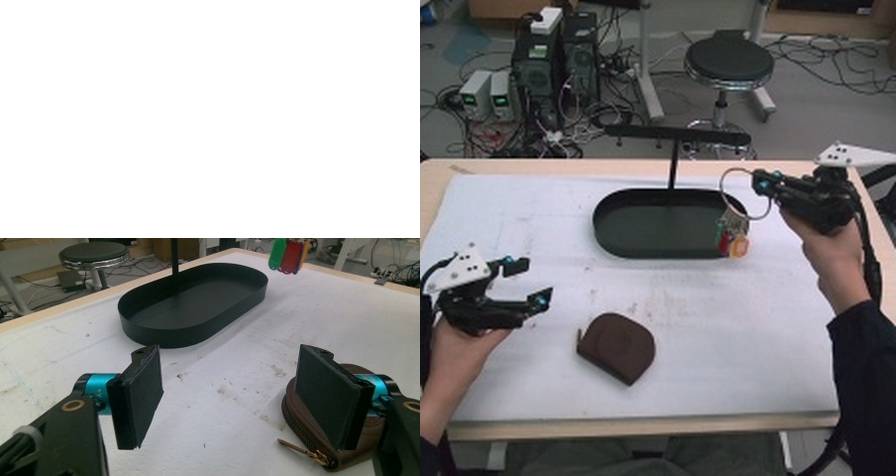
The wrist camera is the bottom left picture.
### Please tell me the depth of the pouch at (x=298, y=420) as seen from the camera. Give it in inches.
The pouch at (x=298, y=420) sits about 7.2 in away.

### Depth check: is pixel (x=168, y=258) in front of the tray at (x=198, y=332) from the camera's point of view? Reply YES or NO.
NO

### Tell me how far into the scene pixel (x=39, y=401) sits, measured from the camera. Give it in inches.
Somewhere near 8.4 in.

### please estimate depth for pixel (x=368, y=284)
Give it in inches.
About 19.1 in.

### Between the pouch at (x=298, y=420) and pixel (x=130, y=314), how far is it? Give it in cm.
I get 28.2 cm.

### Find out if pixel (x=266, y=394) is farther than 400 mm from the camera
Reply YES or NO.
NO

